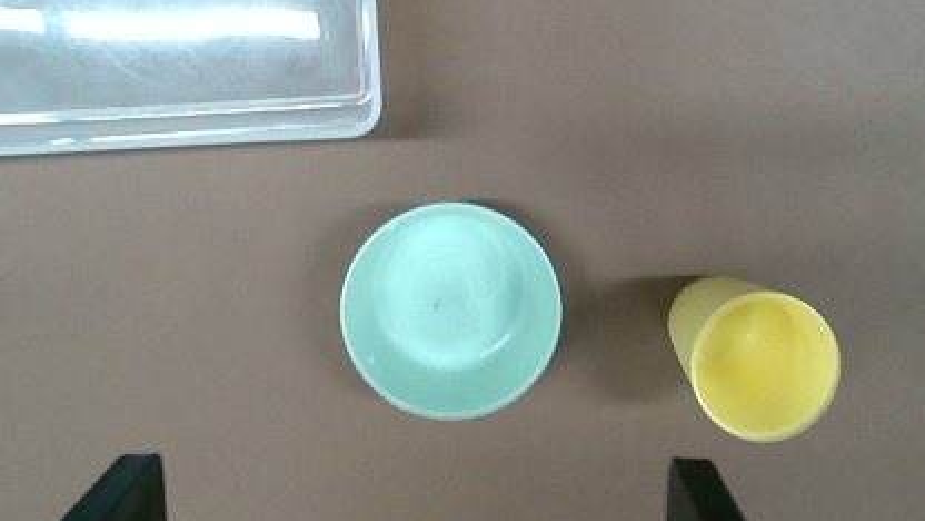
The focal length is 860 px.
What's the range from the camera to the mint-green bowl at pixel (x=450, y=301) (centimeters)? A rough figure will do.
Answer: 51 cm
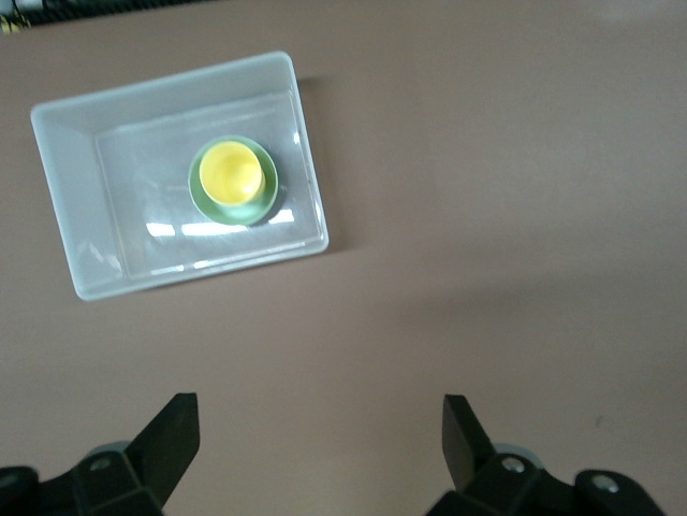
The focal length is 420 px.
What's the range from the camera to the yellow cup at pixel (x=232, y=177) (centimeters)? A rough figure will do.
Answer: 54 cm
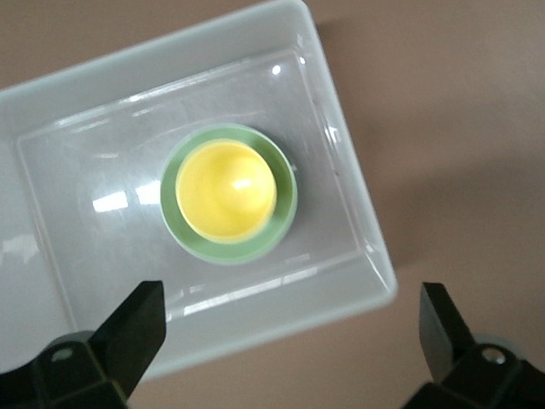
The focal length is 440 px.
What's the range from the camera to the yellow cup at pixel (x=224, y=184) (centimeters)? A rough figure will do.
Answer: 36 cm
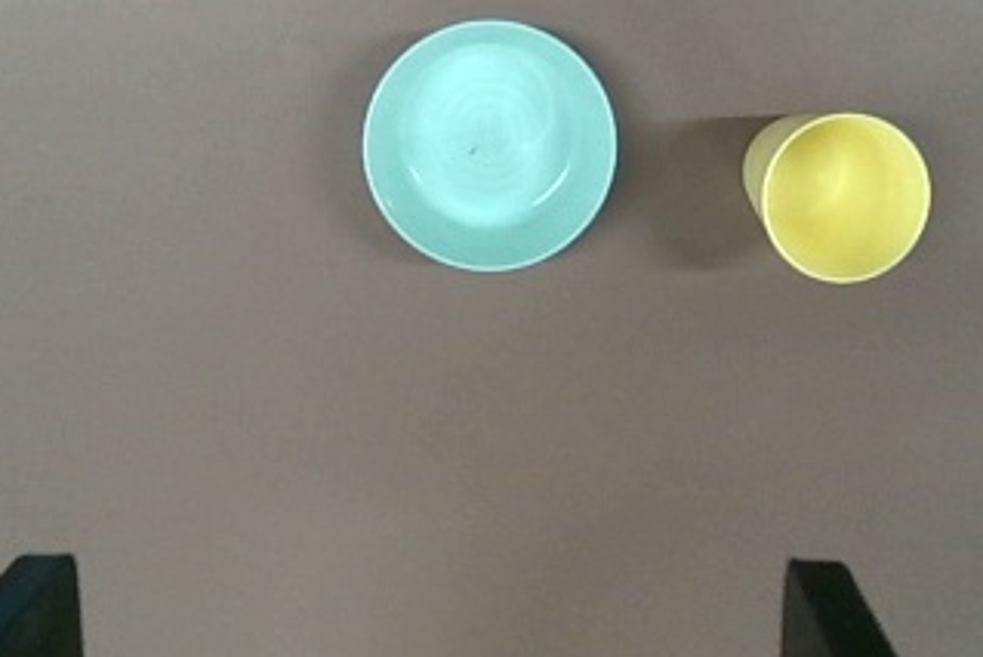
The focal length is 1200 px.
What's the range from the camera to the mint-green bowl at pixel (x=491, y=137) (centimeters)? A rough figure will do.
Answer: 61 cm
